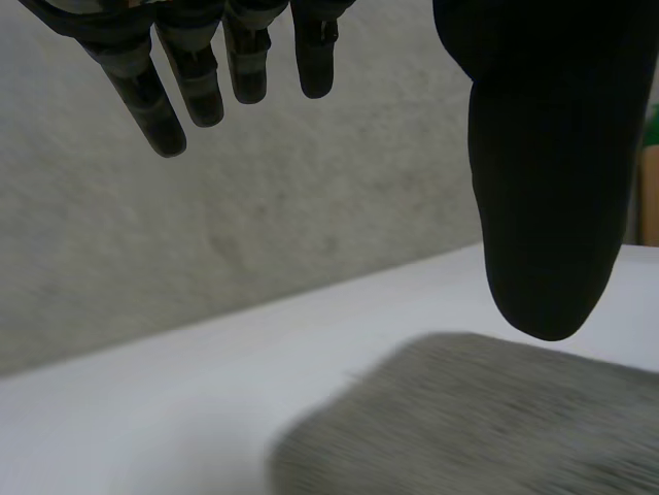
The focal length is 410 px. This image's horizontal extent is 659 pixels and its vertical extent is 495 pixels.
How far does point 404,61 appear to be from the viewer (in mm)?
746

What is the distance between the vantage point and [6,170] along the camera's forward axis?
493 mm

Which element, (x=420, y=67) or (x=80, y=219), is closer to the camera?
(x=80, y=219)

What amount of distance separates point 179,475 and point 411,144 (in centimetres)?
65.9

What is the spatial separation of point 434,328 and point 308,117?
0.399 meters

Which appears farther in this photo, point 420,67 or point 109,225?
point 420,67

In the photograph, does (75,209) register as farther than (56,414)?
Yes

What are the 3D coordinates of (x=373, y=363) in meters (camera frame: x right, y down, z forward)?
(0.045, 0.118, 0.424)

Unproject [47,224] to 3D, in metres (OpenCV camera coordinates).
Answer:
(-0.365, -0.034, 0.518)

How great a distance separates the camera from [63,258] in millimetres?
529

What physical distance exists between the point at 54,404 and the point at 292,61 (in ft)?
1.864

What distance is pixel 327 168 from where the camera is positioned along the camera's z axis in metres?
0.696

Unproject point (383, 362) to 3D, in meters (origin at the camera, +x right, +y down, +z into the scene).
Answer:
(0.056, 0.117, 0.424)

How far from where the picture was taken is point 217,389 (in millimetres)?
415

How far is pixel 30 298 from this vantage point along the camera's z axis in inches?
20.33

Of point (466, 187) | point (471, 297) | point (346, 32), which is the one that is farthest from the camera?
point (466, 187)

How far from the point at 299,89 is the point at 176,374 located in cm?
46.6

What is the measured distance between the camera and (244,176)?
2.068 ft

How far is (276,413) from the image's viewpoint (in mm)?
360

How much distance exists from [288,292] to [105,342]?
0.279 m

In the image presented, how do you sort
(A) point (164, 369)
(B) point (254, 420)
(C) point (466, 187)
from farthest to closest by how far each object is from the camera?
(C) point (466, 187), (A) point (164, 369), (B) point (254, 420)

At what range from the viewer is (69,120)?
1.697 ft

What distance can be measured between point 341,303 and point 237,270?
0.565 feet
